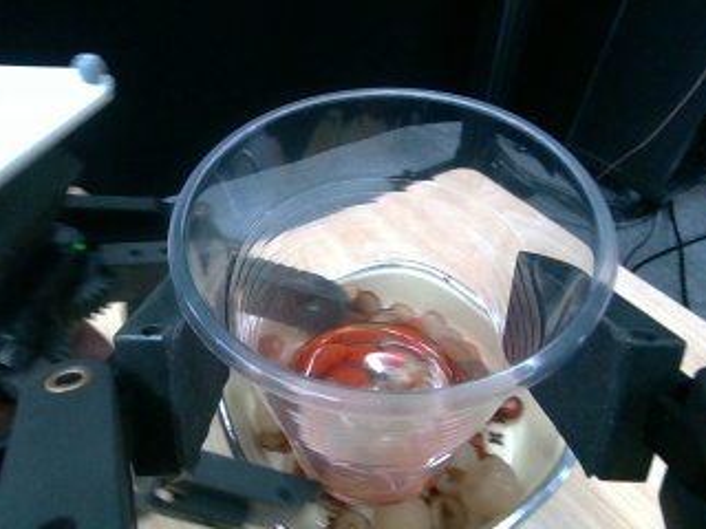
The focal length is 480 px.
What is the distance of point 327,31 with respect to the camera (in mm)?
1112

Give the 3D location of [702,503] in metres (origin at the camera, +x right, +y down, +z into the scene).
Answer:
(0.046, 0.031, 0.065)

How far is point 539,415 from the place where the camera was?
0.734 ft

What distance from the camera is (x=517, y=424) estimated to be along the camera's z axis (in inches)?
8.93

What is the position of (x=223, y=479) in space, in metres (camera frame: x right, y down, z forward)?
(-0.033, 0.056, 0.122)

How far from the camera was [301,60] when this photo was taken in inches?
43.45

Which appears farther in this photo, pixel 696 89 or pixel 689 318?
pixel 696 89

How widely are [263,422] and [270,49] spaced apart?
3.262ft

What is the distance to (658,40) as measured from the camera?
121.5 centimetres

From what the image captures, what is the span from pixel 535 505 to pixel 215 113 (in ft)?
3.329

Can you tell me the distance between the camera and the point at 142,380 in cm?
7.0

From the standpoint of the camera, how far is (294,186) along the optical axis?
0.117 meters

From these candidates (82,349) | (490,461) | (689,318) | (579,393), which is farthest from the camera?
(689,318)

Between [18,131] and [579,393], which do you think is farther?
[18,131]

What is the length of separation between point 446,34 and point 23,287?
1431 millimetres

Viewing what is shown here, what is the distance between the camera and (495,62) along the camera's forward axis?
1.344m
